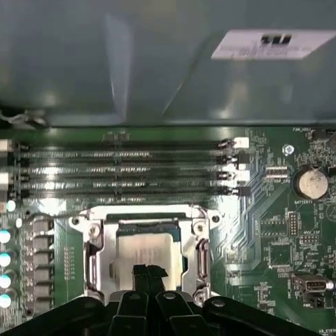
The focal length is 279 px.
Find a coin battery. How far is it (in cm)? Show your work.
Pixel: (312, 184)
Edges: (294, 184), (328, 184)
Span in pixels = 328 - 294 = 34 px
Physical span ≈ 2.3 cm
Distance from the camera = focal length · physical span / span in pixels = 279 · 2.3 / 34 = 18.9 cm
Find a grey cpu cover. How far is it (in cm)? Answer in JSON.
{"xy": [98, 240], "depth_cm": 18.2}
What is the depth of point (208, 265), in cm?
18.2
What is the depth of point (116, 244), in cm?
17.8
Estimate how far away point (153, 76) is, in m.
0.103
